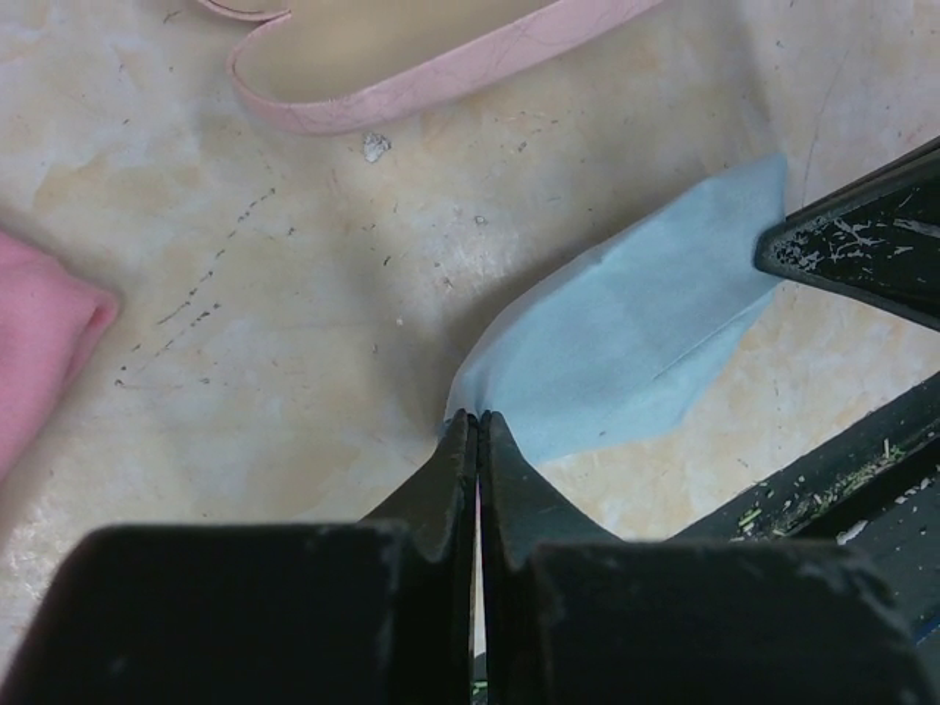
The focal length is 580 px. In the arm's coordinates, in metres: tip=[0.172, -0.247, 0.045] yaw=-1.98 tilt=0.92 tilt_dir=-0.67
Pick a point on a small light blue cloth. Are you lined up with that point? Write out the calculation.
Small light blue cloth: pixel (602, 356)
Going straight down, the gripper lands at: (447, 415)
Error right in the picture ~ 0.040 m
Error up in the picture ~ 0.018 m
Picture right, in the arm's axes = (cos(yaw), sin(yaw)) = (cos(-1.98), sin(-1.98)) = (-0.398, -0.917)
Picture up, in the arm's axes = (-sin(yaw), cos(yaw)) = (0.917, -0.398)
Move = error right * picture right + error up * picture up = 0.040 * (-0.398, -0.917) + 0.018 * (0.917, -0.398) = (0.001, -0.044) m
Goal = tip + move = (0.172, -0.247) + (0.001, -0.044) = (0.173, -0.291) m
Length of the move = sqrt(0.001**2 + (-0.044)**2) = 0.044 m
Lined up (within 0.02 m)? 0.044 >= 0.02, so no
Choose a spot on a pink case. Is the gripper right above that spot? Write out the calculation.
Pink case: pixel (563, 25)
Going straight down, the gripper lands at: (447, 415)
Error right in the picture ~ 0.014 m
Error up in the picture ~ 0.096 m
Picture right, in the arm's axes = (cos(yaw), sin(yaw)) = (cos(-1.98), sin(-1.98)) = (-0.398, -0.917)
Picture up, in the arm's axes = (-sin(yaw), cos(yaw)) = (0.917, -0.398)
Move = error right * picture right + error up * picture up = 0.014 * (-0.398, -0.917) + 0.096 * (0.917, -0.398) = (0.082, -0.051) m
Goal = tip + move = (0.172, -0.247) + (0.082, -0.051) = (0.254, -0.298) m
Length of the move = sqrt(0.082**2 + (-0.051)**2) = 0.097 m
Lined up (within 0.02 m)? 0.097 >= 0.02, so no
